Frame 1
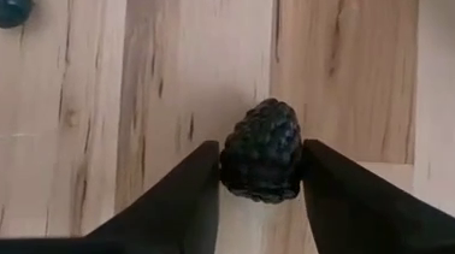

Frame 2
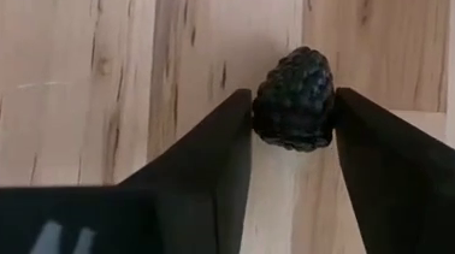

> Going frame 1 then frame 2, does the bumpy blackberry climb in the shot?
yes
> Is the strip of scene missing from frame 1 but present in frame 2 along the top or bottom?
bottom
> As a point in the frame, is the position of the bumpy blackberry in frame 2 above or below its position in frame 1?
above
